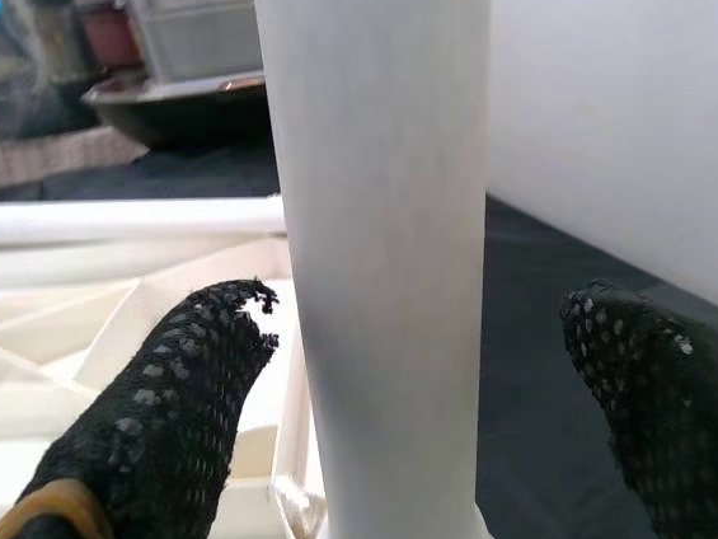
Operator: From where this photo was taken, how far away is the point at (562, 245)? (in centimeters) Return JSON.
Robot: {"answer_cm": 39.8}
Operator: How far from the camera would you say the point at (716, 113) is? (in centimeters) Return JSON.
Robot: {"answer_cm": 31.1}
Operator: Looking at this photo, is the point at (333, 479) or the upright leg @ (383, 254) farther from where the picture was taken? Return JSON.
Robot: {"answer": "point at (333, 479)"}
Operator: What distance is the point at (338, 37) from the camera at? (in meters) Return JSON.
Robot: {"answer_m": 0.069}
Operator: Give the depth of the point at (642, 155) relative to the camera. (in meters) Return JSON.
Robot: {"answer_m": 0.363}
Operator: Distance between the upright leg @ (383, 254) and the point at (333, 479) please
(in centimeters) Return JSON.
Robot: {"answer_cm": 5.1}
